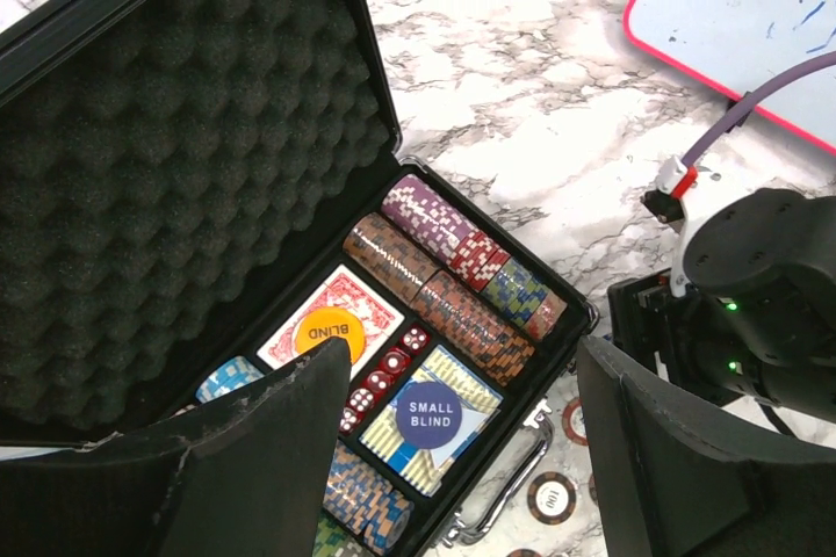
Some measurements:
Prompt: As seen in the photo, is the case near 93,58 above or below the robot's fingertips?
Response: The case near 93,58 appears above the robot's fingertips in the photo.

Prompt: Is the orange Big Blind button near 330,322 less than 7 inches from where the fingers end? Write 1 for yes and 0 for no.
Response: 0

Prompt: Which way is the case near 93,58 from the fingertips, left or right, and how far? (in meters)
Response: For the case near 93,58: 0.147 meters to the left.

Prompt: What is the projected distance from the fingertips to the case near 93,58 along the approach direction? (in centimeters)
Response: Estimated 11.2 centimeters.

